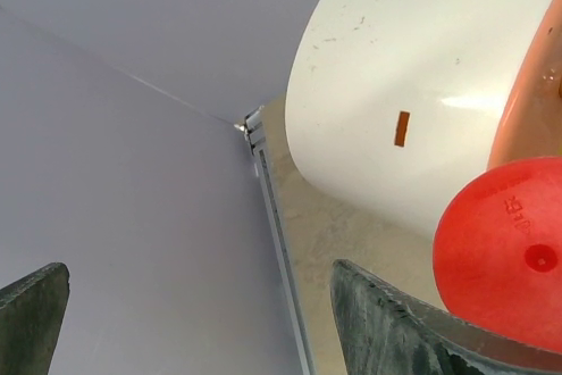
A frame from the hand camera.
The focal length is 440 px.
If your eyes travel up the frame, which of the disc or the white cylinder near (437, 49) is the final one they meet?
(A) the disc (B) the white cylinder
B
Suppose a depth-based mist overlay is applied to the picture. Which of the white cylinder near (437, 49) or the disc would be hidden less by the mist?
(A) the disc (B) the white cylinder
A
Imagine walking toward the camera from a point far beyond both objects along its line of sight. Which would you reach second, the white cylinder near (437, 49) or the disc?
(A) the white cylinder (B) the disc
B
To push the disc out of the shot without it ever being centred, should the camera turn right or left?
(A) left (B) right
A
